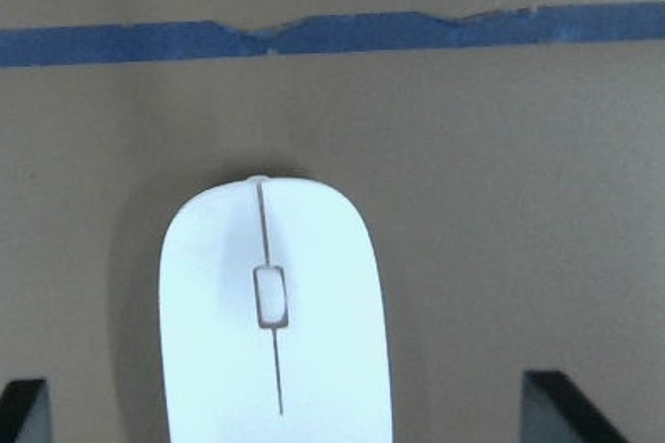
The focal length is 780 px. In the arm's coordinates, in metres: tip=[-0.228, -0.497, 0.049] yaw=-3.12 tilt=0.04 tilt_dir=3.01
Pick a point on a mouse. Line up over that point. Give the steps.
Mouse: at (274, 365)
Spot straight below the gripper: (266, 328)
Offset right in the image ≈ 0.002 m
Offset up in the image ≈ -0.010 m
Image right, in the arm's axes = (cos(yaw), sin(yaw)) = (cos(-3.12), sin(-3.12)) = (-1.000, -0.022)
Image up, in the arm's axes = (-sin(yaw), cos(yaw)) = (0.022, -1.000)
Move = offset right × image right + offset up × image up = 0.002 × (-1.000, -0.022) + (-0.010) × (0.022, -1.000) = (-0.002, 0.010) m
Goal = tip + move = (-0.228, -0.497) + (-0.002, 0.010) = (-0.230, -0.487) m
Distance to move = √((-0.002)² + 0.010²) = 0.010 m
Already lined up (within 0.02 m)? 0.010 < 0.02, so yes
